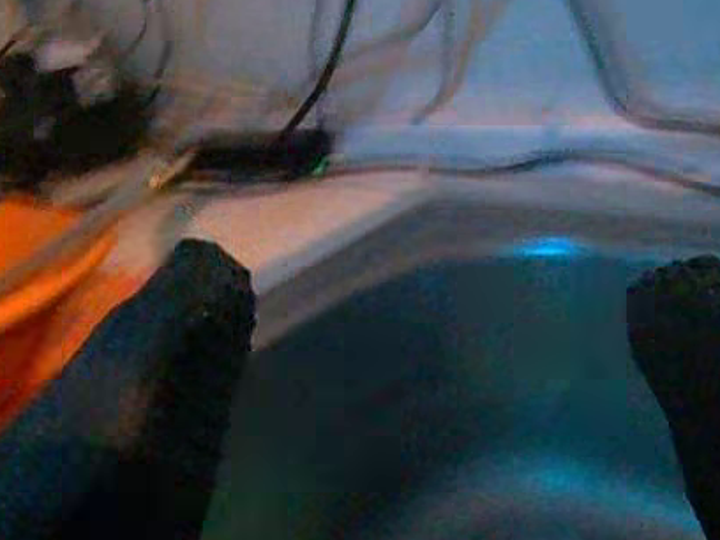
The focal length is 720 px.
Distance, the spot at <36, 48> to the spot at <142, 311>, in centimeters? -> 76.5
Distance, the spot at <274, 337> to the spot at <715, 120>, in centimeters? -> 29.1
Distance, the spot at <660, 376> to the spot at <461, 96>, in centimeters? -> 44.1
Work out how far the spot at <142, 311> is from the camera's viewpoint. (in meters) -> 0.079
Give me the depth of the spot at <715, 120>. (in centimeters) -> 41.2
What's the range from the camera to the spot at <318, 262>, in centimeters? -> 42.4
